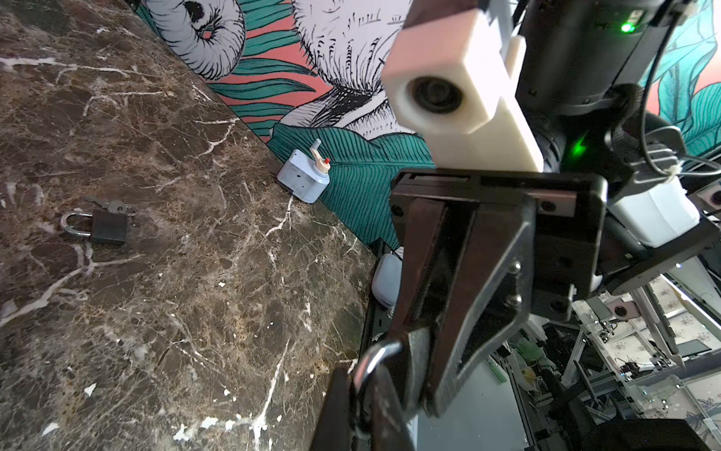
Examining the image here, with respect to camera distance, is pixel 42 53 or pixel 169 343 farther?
pixel 42 53

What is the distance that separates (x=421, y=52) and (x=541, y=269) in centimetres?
11.4

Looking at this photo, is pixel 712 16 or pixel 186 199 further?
pixel 712 16

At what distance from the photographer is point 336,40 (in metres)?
0.578

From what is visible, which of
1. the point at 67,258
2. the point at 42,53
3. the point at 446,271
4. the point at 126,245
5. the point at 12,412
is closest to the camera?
the point at 446,271

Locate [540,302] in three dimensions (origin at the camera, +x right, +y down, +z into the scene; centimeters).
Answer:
(9.1, 3.6, 15.3)

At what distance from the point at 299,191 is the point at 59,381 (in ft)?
1.332

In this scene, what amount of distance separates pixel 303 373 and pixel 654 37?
423mm

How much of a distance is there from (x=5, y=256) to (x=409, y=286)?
33.0 cm

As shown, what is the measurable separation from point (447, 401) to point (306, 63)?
634mm

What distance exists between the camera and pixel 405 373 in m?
0.107

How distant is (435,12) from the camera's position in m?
0.096

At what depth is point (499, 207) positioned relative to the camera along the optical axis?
0.427 feet

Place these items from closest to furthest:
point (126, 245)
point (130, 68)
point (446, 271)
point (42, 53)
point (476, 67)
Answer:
point (476, 67) → point (446, 271) → point (126, 245) → point (42, 53) → point (130, 68)

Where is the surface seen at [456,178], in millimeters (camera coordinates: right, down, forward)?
(50, -23, 155)

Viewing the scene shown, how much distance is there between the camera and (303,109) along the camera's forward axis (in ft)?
2.132

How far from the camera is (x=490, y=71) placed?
93 millimetres

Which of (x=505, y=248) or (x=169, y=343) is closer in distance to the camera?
(x=505, y=248)

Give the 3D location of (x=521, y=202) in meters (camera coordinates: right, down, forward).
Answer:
(0.069, -0.009, 0.129)

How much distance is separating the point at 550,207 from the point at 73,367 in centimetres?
34.9

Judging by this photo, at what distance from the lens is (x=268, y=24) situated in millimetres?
585

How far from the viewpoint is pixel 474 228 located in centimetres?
13.0

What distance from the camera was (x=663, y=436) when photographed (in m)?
1.860
